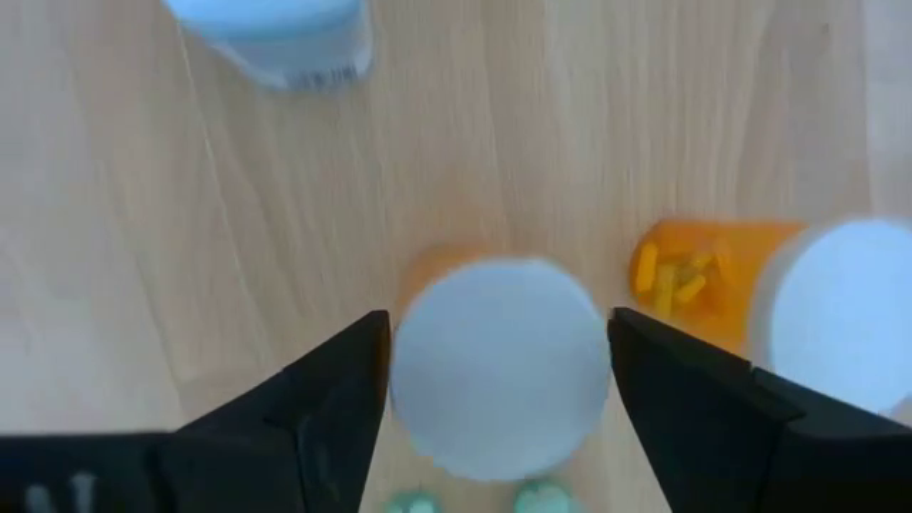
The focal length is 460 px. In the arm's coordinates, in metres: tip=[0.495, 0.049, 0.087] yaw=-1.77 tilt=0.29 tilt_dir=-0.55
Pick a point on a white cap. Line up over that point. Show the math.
White cap: at (499, 376)
Going straight down, the gripper lands at: (498, 332)
Offset right in the picture ≈ -0.004 m
Offset up in the picture ≈ -0.003 m
Picture right, in the arm's axes = (cos(yaw), sin(yaw)) = (cos(-1.77), sin(-1.77)) = (-0.198, -0.980)
Picture up, in the arm's axes = (-sin(yaw), cos(yaw)) = (0.980, -0.198)
Move = offset right · picture right + offset up · picture up = -0.004 · (-0.198, -0.980) + (-0.003) · (0.980, -0.198) = (-0.002, 0.005) m
Target = tip + move = (0.495, 0.049) + (-0.002, 0.005) = (0.493, 0.054) m
Length of the move = √((-0.002)² + 0.005²) = 0.005 m
Already lined up (within 0.02 m)? 0.005 < 0.02, so yes
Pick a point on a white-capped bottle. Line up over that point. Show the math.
White-capped bottle: at (295, 42)
Going straight down, the gripper lands at: (498, 332)
Offset right in the picture ≈ -0.043 m
Offset up in the picture ≈ 0.064 m
Picture right, in the arm's axes = (cos(yaw), sin(yaw)) = (cos(-1.77), sin(-1.77)) = (-0.198, -0.980)
Picture up, in the arm's axes = (-sin(yaw), cos(yaw)) = (0.980, -0.198)
Move = offset right · picture right + offset up · picture up = -0.043 · (-0.198, -0.980) + 0.064 · (0.980, -0.198) = (0.071, 0.029) m
Target = tip + move = (0.495, 0.049) + (0.071, 0.029) = (0.566, 0.078) m
Length of the move = √(0.071² + 0.029²) = 0.077 m
Already lined up (within 0.02 m)? 0.077 ≥ 0.02, so no
